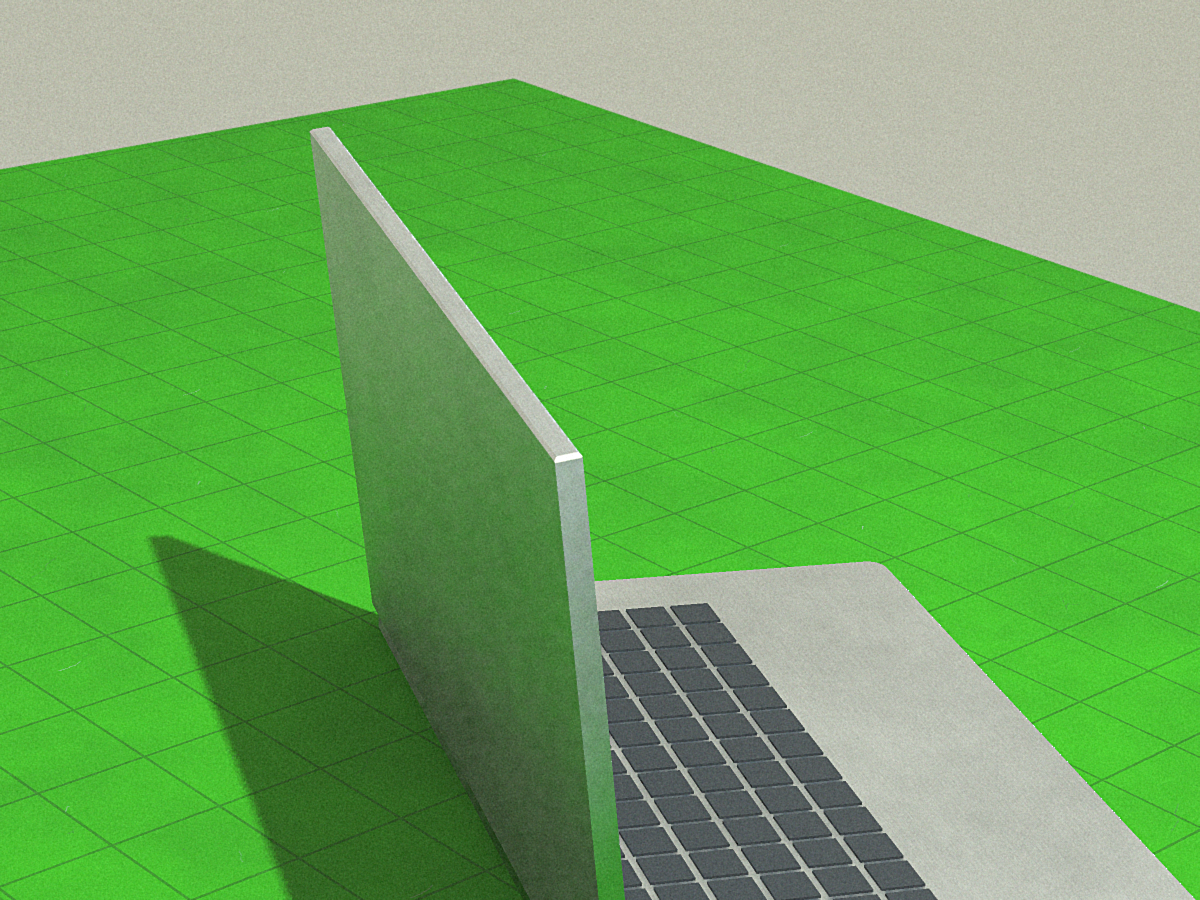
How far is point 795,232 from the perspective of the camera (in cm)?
168.3

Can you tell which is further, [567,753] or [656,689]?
[656,689]

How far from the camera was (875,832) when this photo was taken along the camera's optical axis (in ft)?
3.290

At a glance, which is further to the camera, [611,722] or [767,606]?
[767,606]

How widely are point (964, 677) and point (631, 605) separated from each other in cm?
13.9

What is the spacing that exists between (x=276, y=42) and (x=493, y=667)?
3.716m

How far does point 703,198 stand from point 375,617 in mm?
630

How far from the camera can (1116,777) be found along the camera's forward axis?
107.7cm

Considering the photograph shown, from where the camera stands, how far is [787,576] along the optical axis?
3.935 ft

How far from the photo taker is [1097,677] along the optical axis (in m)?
1.156

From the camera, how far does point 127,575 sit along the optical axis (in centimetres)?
118.8

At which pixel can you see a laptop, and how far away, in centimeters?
(705, 673), 110.8 centimeters

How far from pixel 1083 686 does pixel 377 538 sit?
0.948 ft

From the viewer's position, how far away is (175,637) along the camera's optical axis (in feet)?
3.731

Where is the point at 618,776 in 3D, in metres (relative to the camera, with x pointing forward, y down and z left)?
(1.027, 0.117, -0.007)

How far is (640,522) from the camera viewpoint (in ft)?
4.175

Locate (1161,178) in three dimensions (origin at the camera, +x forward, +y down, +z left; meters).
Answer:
(4.142, -0.393, -0.813)
